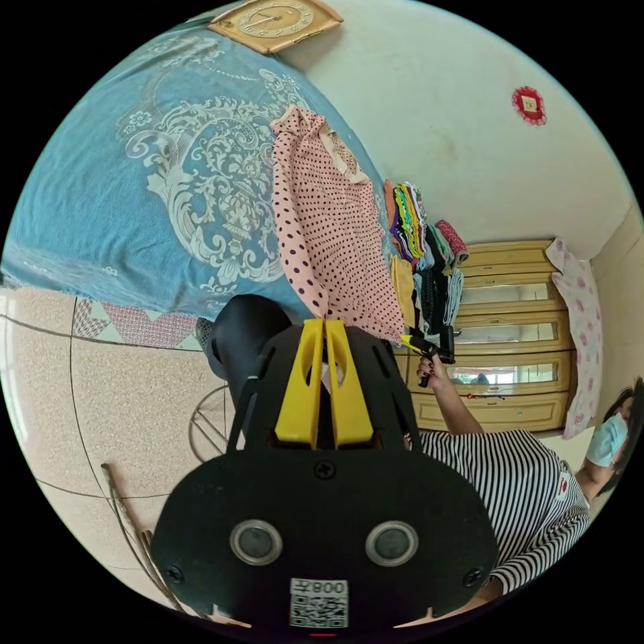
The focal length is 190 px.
Which one is more in the foreground, point 345,180 or point 439,231?
point 345,180
Which one is more in the foreground, point 180,320 or point 422,332?
point 180,320
Which one is more in the foreground, point 430,281 or point 466,262?
point 430,281
Estimate how far point 439,231 lies from point 345,180 in the physical scene. Answer in m. Leave out the unit.
1.3
What depth would a depth sensor at the camera report for point 488,314? Answer in m. Leave out the unit.
1.5
Find the real distance, not the image one, between point 180,320 and point 488,314. Answer in m. Leave out the unit.
2.5
how far between point 430,281 and point 422,332
Answer in m. Leave out the unit.
0.4
